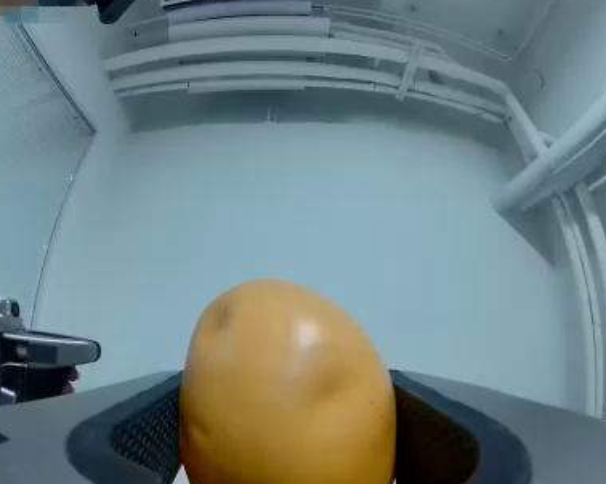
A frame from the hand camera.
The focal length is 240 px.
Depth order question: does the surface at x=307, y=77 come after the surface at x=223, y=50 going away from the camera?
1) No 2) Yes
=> 2
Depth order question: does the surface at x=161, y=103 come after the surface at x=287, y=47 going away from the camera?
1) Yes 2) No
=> 1
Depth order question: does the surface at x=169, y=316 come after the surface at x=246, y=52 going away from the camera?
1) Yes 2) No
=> 2
